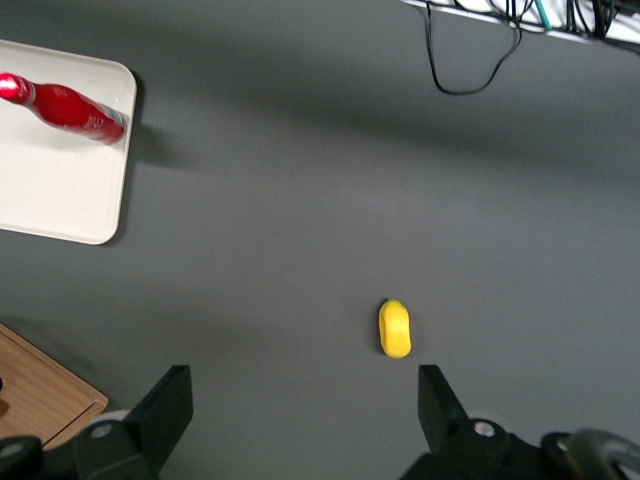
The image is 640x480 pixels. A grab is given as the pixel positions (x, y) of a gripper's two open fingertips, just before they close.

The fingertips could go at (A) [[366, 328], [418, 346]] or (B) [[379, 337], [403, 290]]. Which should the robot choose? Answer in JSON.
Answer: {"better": "A", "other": "slips"}

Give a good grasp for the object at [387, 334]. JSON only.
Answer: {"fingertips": [[372, 329], [411, 324]]}

